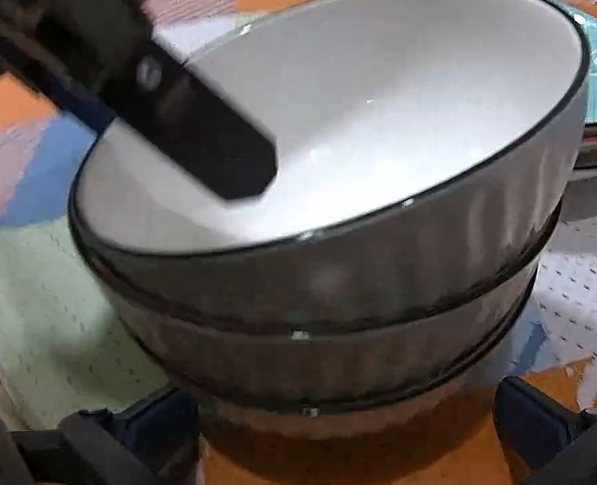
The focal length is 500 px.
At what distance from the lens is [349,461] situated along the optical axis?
0.480 ft

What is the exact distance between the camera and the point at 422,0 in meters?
0.131

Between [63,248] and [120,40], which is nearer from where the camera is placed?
[120,40]

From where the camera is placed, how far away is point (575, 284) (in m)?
0.187

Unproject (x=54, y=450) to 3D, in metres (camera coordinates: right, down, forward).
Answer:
(-0.047, 0.038, 0.081)

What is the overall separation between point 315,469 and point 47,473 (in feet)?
0.292

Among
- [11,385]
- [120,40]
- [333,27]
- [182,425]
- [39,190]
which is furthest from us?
[39,190]

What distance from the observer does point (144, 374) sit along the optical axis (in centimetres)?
17.3

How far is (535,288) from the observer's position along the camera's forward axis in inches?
7.38

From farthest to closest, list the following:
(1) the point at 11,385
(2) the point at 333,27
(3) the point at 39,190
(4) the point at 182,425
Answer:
(3) the point at 39,190, (1) the point at 11,385, (2) the point at 333,27, (4) the point at 182,425

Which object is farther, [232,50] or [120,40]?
[232,50]

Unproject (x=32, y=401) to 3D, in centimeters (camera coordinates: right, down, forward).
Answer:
(-10.2, 5.8, 16.6)

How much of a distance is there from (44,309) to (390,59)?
0.169 m

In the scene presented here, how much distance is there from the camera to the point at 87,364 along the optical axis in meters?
0.177

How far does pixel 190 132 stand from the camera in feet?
0.338

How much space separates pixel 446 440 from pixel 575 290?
8.8 centimetres

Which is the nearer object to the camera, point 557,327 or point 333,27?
point 333,27

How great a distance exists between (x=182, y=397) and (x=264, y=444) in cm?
4.6

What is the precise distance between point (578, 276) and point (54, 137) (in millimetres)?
305

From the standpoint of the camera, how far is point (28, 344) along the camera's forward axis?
0.184 m

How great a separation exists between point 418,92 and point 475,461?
0.117 metres

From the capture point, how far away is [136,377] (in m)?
0.172

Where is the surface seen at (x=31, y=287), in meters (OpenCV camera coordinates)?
(-0.123, 0.019, 0.207)
